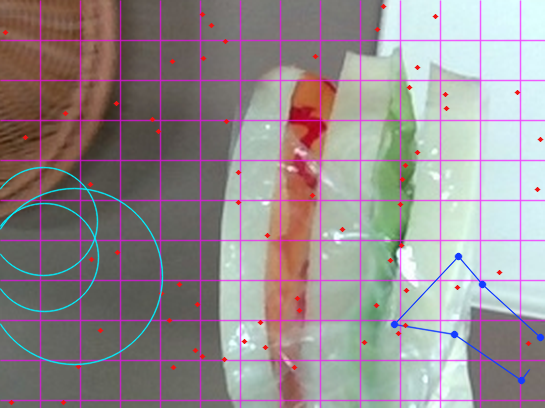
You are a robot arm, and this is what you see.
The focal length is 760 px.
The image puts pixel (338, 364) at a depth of 4.9 in.
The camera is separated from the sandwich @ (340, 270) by 5.2 in.
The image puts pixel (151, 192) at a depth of 22.7 in.
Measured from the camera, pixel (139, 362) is 24.5 in away.
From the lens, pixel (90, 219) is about 23.5 in away.
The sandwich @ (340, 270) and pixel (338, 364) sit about 0.6 in from each other.
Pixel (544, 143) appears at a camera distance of 19.2 in.
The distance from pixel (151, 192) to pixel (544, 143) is 11.2 in.
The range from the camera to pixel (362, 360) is 5.0 in.
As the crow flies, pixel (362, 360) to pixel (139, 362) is 20.5 in.
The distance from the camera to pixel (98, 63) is 19.5 in.
